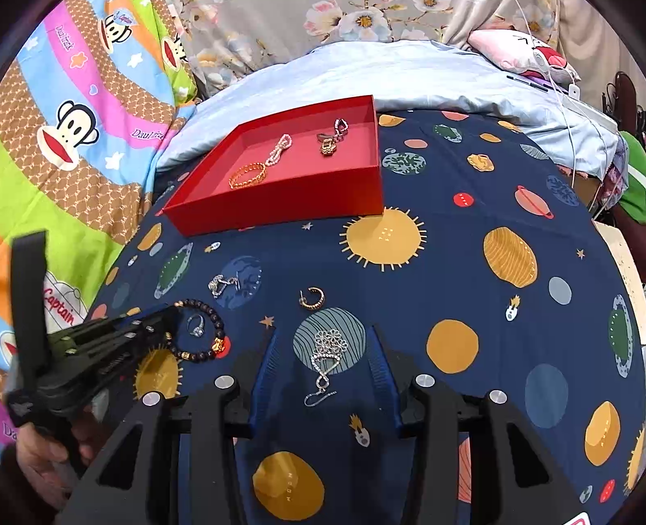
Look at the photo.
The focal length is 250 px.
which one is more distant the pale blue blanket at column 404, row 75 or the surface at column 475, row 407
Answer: The pale blue blanket at column 404, row 75
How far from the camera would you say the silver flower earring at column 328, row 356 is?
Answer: 15.4 cm
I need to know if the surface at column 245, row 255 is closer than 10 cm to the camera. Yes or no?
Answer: No
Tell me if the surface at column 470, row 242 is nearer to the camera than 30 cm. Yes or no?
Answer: Yes
